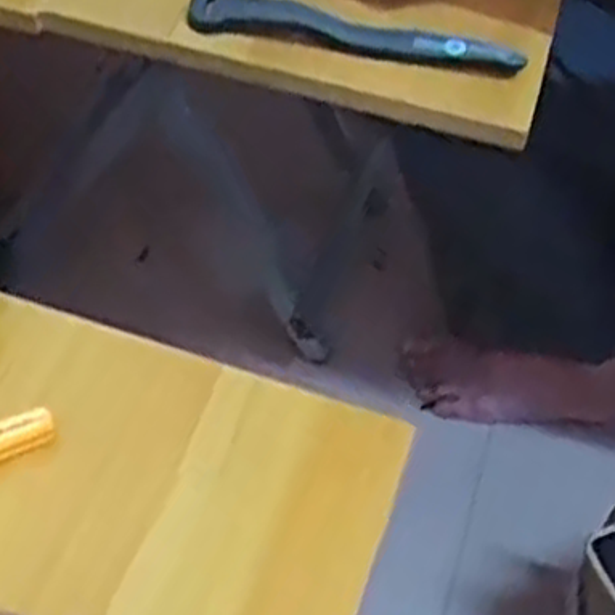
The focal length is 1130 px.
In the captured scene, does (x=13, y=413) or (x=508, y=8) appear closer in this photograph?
(x=13, y=413)

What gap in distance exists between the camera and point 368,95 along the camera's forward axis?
67.0 cm

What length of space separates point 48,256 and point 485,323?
50.2 cm

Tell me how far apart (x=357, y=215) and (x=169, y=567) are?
2.668 ft

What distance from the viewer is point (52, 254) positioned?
127.2 cm

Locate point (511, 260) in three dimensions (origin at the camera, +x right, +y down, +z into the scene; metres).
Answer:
(0.213, -0.048, 1.192)

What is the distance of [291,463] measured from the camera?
50.2cm

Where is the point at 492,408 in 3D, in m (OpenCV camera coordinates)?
(0.185, 0.101, 1.130)

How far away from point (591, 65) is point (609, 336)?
430 millimetres

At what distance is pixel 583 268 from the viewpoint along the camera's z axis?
1139mm

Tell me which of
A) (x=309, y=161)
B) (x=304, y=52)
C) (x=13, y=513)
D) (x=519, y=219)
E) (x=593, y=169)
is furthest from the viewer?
(x=309, y=161)

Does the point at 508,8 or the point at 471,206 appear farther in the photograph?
the point at 471,206

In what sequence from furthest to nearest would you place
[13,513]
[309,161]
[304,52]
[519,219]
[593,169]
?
1. [309,161]
2. [519,219]
3. [593,169]
4. [304,52]
5. [13,513]

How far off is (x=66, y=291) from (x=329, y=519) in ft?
2.805

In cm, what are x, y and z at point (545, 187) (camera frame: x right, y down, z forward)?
(22.0, -11.1, 106.5)

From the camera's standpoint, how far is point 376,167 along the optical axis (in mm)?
1183

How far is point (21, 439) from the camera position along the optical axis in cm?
47.7

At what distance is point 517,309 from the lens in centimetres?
124.9

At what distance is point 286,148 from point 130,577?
0.821 m

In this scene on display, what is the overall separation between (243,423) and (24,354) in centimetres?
10.9

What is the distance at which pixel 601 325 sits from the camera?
1201 mm

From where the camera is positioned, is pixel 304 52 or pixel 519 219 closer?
pixel 304 52

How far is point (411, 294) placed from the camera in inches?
51.87
